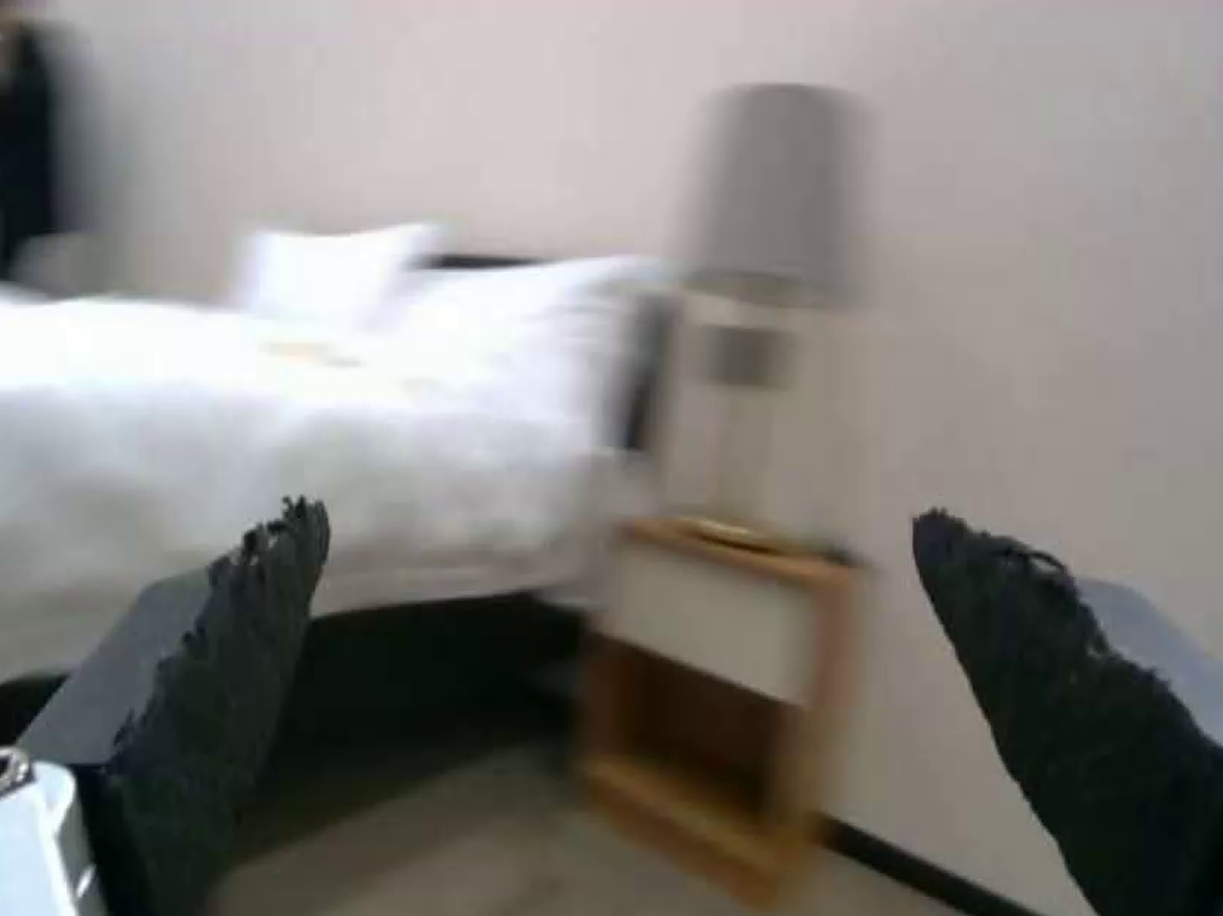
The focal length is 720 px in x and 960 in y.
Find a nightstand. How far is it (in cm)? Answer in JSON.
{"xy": [720, 645], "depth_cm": 123.3}
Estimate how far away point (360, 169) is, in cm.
211.4
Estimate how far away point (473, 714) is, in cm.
175.3
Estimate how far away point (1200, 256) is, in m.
1.129
